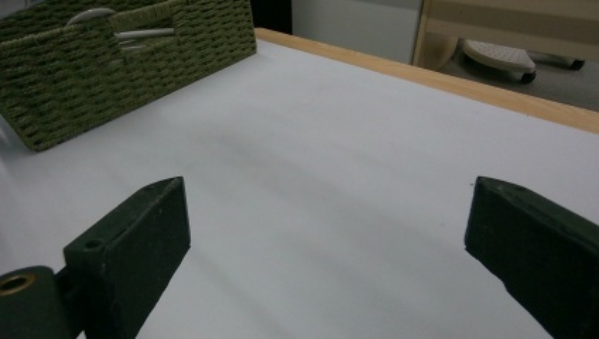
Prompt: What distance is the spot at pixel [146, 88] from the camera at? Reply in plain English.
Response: The spot at pixel [146, 88] sits 44.1cm from the camera.

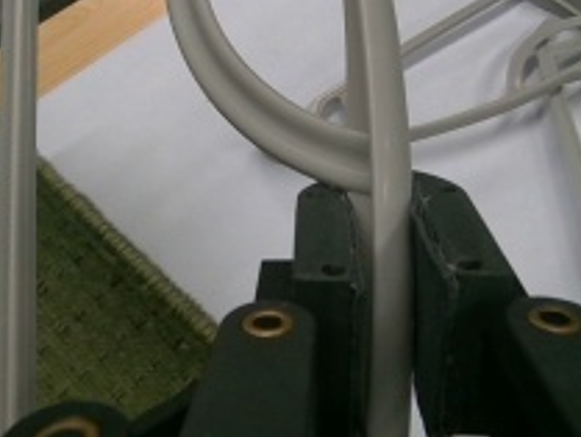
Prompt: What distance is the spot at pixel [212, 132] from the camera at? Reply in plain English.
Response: The spot at pixel [212, 132] sits 40.8cm from the camera.

